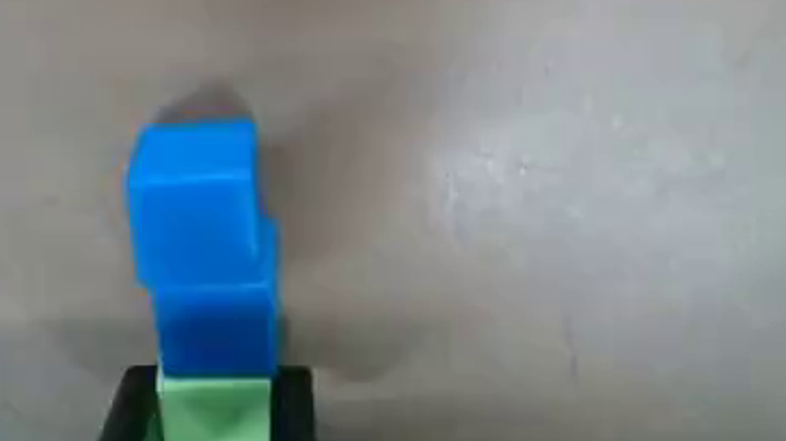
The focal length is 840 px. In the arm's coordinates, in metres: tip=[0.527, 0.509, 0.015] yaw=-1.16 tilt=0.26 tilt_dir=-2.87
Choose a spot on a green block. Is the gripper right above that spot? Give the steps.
Green block: pixel (214, 422)
Spot straight below the gripper: (224, 402)
Error right in the picture: about 0.000 m
Error up in the picture: about 0.011 m, ignoring height (the point only appears below the landing spot because of the viewpoint)
Picture right, in the arm's axes = (cos(yaw), sin(yaw)) = (cos(-1.16), sin(-1.16)) = (0.399, -0.917)
Picture up, in the arm's axes = (-sin(yaw), cos(yaw)) = (0.917, 0.399)
Move = error right * picture right + error up * picture up = 0.000 * (0.399, -0.917) + 0.011 * (0.917, 0.399) = (0.010, 0.004) m
Target = tip + move = (0.527, 0.509) + (0.010, 0.004) = (0.537, 0.513) m
Distance to move = sqrt(0.010^2 + 0.004^2) = 0.011 m
Lined up (within 0.02 m)? 0.011 < 0.02, so yes
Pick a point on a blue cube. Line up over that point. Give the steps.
Blue cube: pixel (204, 232)
Spot straight below the gripper: (224, 402)
Error right in the picture: about 0.000 m
Error up in the picture: about 0.048 m
Picture right, in the arm's axes = (cos(yaw), sin(yaw)) = (cos(-1.16), sin(-1.16)) = (0.399, -0.917)
Picture up, in the arm's axes = (-sin(yaw), cos(yaw)) = (0.917, 0.399)
Move = error right * picture right + error up * picture up = 0.000 * (0.399, -0.917) + 0.048 * (0.917, 0.399) = (0.044, 0.019) m
Target = tip + move = (0.527, 0.509) + (0.044, 0.019) = (0.571, 0.528) m
Distance to move = sqrt(0.044^2 + 0.019^2) = 0.048 m
Lined up before the move (within 0.02 m)? 0.048 >= 0.02, so no
